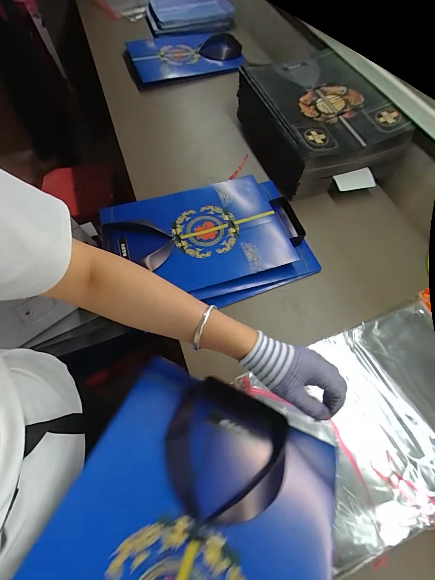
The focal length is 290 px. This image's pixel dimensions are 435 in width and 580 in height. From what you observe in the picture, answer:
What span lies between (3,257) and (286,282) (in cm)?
51.1

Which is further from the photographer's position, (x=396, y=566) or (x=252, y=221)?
(x=252, y=221)

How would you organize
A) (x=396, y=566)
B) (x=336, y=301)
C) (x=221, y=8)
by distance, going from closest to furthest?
1. (x=396, y=566)
2. (x=336, y=301)
3. (x=221, y=8)

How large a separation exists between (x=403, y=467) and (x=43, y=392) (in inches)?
21.13

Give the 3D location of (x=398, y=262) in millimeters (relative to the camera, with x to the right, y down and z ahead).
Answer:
(418, -63, 682)

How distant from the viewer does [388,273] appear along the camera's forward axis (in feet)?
2.211

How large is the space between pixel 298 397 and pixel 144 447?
19.4 cm

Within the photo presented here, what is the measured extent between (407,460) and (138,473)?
41.8 cm

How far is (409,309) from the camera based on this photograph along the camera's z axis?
23.36 inches

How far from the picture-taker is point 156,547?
29.7cm

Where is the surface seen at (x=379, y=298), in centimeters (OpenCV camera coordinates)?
(35.6, 1.8, 65.0)

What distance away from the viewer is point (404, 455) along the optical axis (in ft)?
1.552

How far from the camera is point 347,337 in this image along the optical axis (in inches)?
22.38

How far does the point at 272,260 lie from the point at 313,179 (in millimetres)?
243

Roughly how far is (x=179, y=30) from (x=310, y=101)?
2.470 ft

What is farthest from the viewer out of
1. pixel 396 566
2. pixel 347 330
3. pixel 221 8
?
pixel 221 8

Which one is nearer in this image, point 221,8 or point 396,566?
point 396,566

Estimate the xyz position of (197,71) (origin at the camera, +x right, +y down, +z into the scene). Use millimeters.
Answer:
(-70, -745, 1003)

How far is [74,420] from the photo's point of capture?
1.189 feet

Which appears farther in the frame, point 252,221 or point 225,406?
point 252,221

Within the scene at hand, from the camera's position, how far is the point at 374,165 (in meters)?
0.735

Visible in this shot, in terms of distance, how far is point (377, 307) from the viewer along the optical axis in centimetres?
62.3

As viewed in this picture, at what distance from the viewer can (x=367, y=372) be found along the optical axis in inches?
21.16
